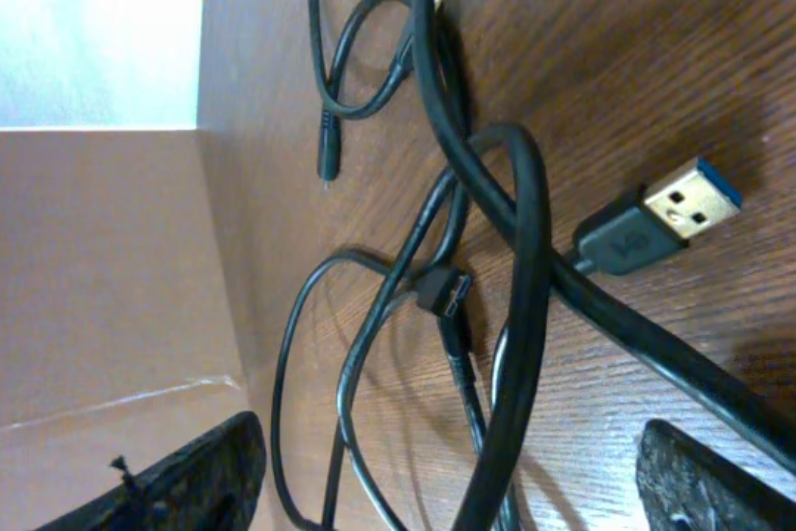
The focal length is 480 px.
Tell me the horizontal and vertical moves to align the end effector with the plug located at (641,229).
3.7 cm right, 3.8 cm up
fingertips to the plug located at (641,229), forward component along the gripper's pointing direction only?
Approx. 1.9 cm
